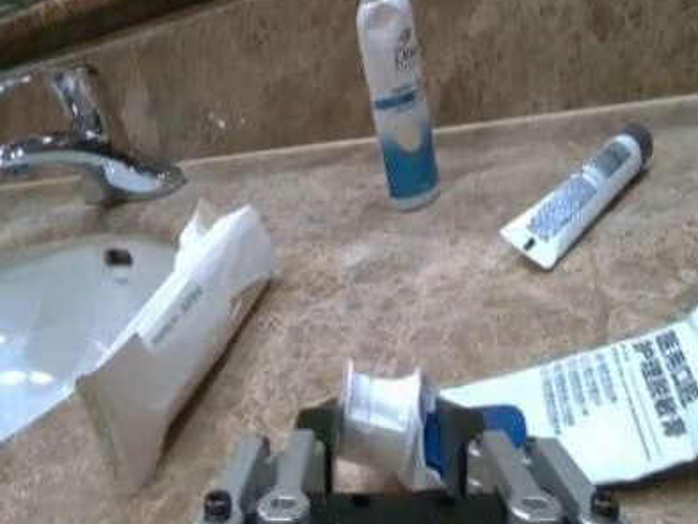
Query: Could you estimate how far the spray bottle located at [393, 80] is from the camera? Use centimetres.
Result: It's 38.4cm away.
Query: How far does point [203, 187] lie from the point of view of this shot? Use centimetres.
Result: It's roughly 60.4cm from the lens.
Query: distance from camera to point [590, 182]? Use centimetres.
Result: The camera is 32.9cm from point [590, 182].
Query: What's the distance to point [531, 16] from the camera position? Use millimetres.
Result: Around 457mm.
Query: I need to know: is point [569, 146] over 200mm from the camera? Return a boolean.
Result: True
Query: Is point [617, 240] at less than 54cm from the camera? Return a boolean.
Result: True
